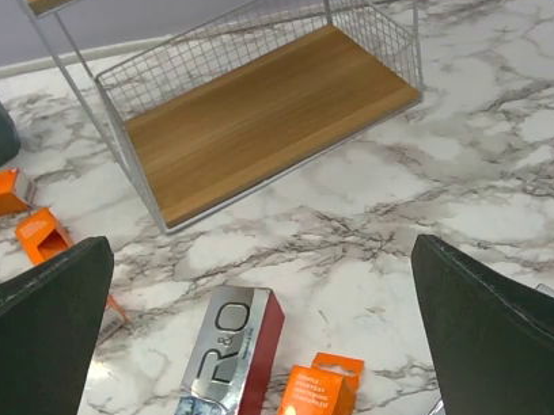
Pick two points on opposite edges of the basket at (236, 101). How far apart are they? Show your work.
True size ≈ 37.4 cm
Edge pixels: (121, 160), (395, 22)
Size in the image = √((395 − 121)² + (160 − 22)²) = 307 px
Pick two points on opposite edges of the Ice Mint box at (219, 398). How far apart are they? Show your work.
True size ≈ 5.6 cm
Edge pixels: (182, 389), (260, 408)
Size in the image = √((260 − 182)² + (408 − 389)²) = 80 px
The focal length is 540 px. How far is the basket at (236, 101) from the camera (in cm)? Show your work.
Distance from the camera = focal length × true size / size in the image = 540 × 37.4 / 307 = 65.8 cm
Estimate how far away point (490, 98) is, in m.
0.54
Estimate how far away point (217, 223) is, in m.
0.51
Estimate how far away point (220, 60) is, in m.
0.70
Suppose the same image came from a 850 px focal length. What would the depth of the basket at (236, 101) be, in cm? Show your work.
Distance from the camera = focal length × true size / size in the image = 850 × 37.4 / 307 = 103.6 cm
